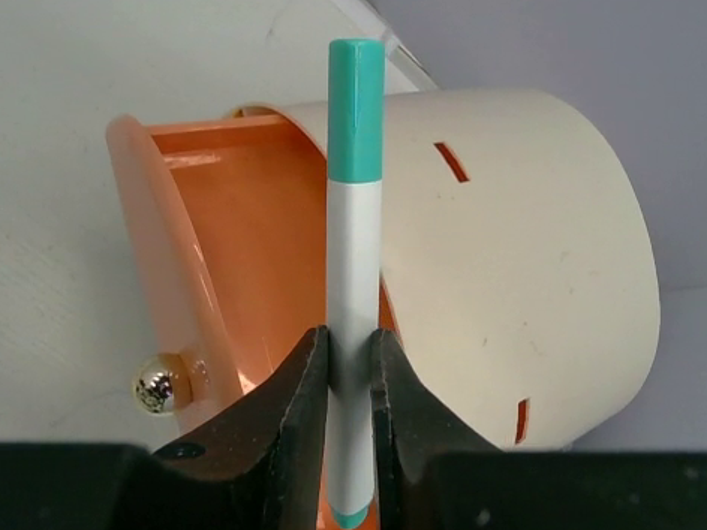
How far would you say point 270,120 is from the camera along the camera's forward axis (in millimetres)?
250

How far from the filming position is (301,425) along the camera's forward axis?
0.092 metres

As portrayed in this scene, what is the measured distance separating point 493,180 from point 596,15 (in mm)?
285

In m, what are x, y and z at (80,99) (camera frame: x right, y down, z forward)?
(-0.188, -0.114, 0.410)

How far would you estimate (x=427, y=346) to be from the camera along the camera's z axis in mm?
214

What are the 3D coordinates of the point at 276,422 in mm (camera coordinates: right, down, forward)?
(-11, 23, 85)

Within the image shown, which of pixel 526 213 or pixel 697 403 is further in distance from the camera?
pixel 697 403

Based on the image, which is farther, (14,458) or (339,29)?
(339,29)

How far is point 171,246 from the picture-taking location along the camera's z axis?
0.189 m

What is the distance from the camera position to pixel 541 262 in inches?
9.86

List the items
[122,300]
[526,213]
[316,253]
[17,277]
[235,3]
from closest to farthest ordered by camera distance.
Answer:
[526,213] → [316,253] → [17,277] → [122,300] → [235,3]

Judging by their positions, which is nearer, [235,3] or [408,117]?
[408,117]

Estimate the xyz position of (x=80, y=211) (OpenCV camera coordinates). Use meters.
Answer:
(-0.184, -0.036, 0.401)

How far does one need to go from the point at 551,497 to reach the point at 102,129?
438mm

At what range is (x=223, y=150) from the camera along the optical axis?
265 mm

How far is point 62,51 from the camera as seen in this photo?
409mm

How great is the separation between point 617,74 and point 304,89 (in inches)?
10.32

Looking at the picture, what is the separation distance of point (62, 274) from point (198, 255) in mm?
250

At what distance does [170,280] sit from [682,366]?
1.862 feet

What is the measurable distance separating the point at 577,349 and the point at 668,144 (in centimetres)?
34.2

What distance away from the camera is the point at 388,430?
83 mm

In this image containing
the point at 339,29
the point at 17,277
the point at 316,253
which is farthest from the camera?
the point at 339,29

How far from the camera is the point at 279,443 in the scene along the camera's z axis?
0.078 metres
